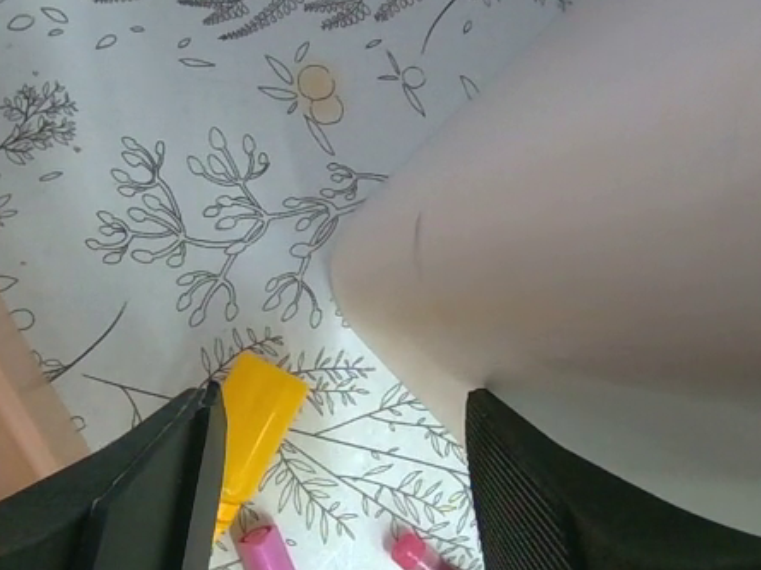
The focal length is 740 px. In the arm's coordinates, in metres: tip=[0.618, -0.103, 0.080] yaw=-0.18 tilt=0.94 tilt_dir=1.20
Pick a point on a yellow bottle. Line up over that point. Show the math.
Yellow bottle: pixel (264, 394)
Going straight down, the gripper lands at: (301, 384)
Error right in the image: about -0.010 m
Error up in the image: about -0.003 m
Image right, in the arm's axes = (cos(yaw), sin(yaw)) = (cos(-0.18), sin(-0.18)) = (0.984, -0.179)
Image up, in the arm's axes = (-sin(yaw), cos(yaw)) = (0.179, 0.984)
Move = error right * image right + error up * image up = -0.010 * (0.984, -0.179) + (-0.003) * (0.179, 0.984) = (-0.010, -0.001) m
Target = tip + move = (0.618, -0.103) + (-0.010, -0.001) = (0.608, -0.104) m
Length of the move = sqrt((-0.010)^2 + (-0.001)^2) = 0.010 m
Lined up already (within 0.02 m)? 0.010 < 0.02, so yes
